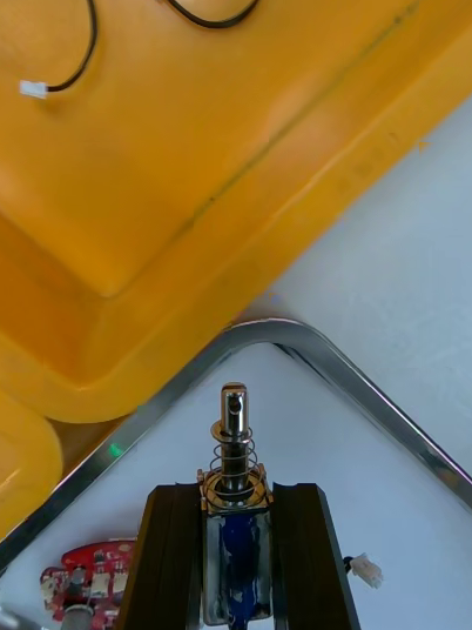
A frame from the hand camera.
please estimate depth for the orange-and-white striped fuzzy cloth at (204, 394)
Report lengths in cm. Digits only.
Not in view.
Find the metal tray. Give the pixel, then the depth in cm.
(321, 354), 20.2 centimetres
